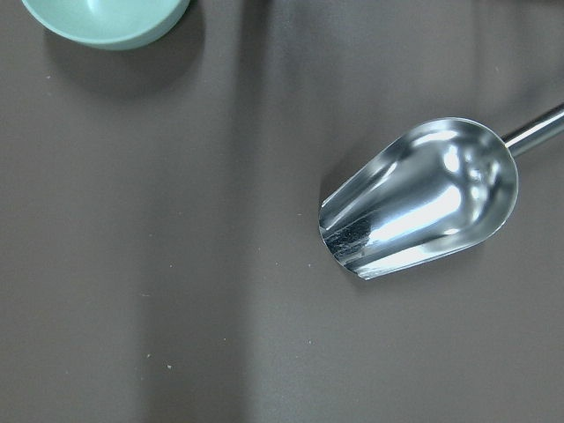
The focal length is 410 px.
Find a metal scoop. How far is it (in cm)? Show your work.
Pixel: (423, 198)
Edges: (426, 123), (469, 247)
Apparent span = √((469 - 426)² + (247 - 123)²) = 131 px
Actual span ≈ 9.7 cm
Depth = focal length × actual span / apparent span = 410 × 9.7 / 131 = 30.4 cm
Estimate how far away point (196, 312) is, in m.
0.34
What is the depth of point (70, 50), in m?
0.34
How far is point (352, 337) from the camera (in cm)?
33.3
